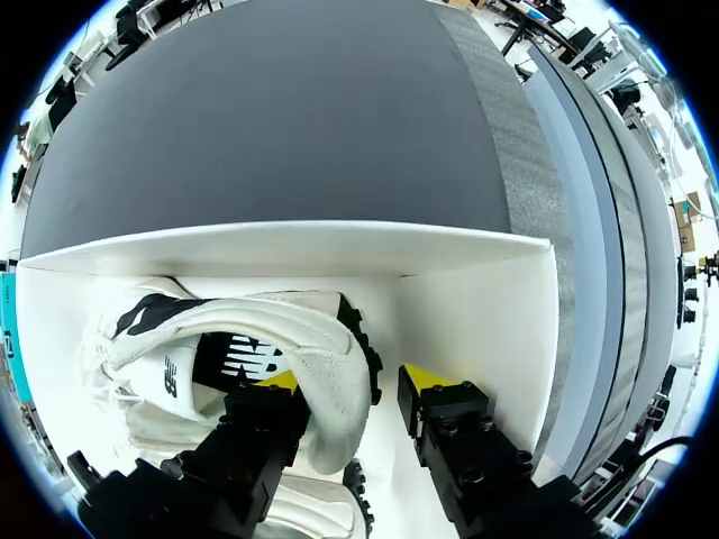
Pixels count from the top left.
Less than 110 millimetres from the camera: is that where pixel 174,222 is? No.
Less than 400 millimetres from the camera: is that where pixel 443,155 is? Yes.
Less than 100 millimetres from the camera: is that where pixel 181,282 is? No.
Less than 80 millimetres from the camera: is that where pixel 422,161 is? No.
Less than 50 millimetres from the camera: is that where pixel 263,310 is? No.
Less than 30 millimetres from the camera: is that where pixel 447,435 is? No.
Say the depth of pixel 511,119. 214 millimetres.
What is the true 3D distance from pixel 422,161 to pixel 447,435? 209 millimetres.
